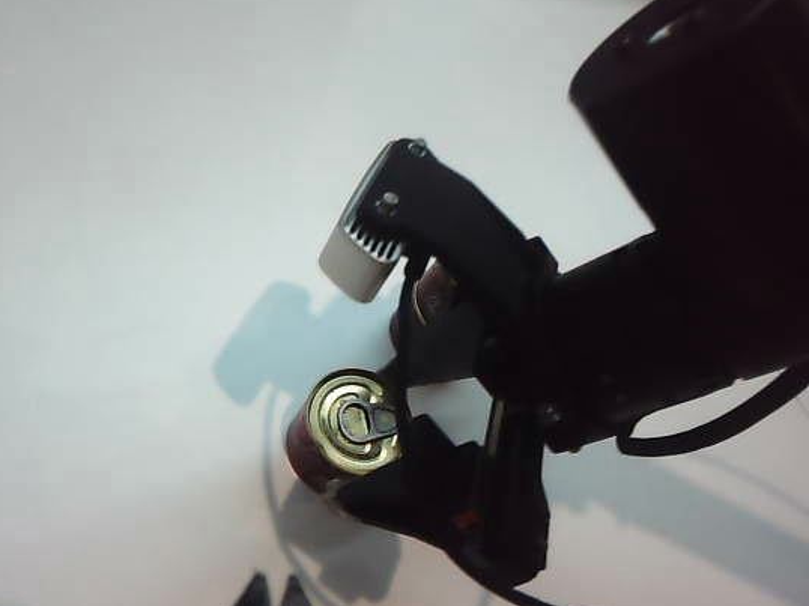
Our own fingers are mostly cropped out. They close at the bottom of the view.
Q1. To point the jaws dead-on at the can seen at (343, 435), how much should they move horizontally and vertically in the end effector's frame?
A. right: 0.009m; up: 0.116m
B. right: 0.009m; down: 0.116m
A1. B

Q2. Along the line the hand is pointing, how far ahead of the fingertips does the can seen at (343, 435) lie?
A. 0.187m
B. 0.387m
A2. A

